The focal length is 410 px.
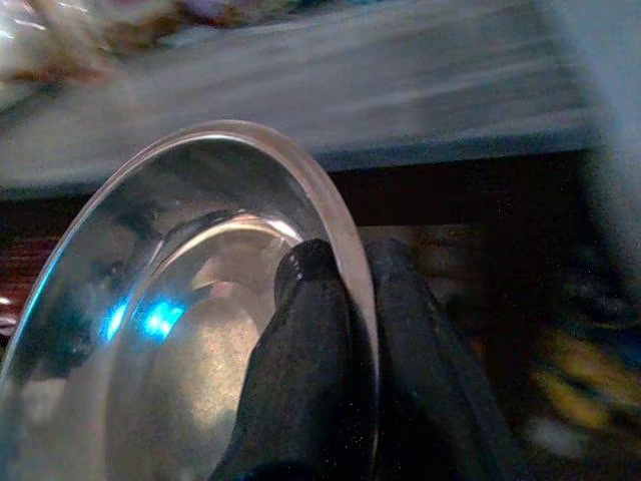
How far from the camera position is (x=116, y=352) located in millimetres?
167

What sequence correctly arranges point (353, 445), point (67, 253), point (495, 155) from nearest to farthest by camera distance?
point (353, 445) → point (67, 253) → point (495, 155)

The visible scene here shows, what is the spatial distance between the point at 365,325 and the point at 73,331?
14.2 cm

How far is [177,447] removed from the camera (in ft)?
0.455

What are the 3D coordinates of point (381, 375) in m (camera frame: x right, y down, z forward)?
(0.010, 0.023, 0.067)

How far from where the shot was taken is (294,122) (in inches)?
12.49

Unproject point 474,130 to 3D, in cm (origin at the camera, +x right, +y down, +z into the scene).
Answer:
(9.1, -6.2, 24.3)

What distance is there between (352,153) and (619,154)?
0.145m

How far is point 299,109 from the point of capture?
0.335 metres

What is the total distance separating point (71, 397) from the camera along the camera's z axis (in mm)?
160

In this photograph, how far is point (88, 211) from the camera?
155mm

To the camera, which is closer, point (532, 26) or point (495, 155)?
point (495, 155)

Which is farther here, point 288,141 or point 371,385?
point 288,141

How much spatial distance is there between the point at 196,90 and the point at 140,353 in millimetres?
363

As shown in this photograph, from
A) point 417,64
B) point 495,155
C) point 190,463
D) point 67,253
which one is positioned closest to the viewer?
point 190,463

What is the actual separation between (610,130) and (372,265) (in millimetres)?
201

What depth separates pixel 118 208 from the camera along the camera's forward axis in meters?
0.154

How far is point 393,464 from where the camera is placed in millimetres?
62

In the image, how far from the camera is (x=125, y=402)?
158 mm

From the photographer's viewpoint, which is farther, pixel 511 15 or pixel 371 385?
pixel 511 15

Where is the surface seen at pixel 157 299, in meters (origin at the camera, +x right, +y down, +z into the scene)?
(-0.067, 0.026, 0.167)

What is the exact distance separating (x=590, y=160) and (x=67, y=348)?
0.883 ft

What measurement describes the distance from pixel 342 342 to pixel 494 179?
220 mm
